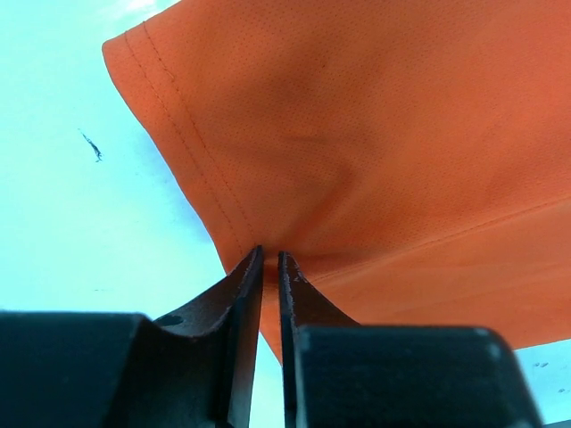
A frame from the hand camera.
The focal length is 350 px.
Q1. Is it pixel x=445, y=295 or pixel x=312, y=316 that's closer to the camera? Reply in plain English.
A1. That would be pixel x=312, y=316.

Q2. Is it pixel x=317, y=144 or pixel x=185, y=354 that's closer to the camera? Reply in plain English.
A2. That would be pixel x=185, y=354.

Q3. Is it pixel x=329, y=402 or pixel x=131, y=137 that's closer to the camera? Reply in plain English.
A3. That would be pixel x=329, y=402.

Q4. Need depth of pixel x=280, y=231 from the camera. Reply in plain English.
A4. About 148 mm from the camera.

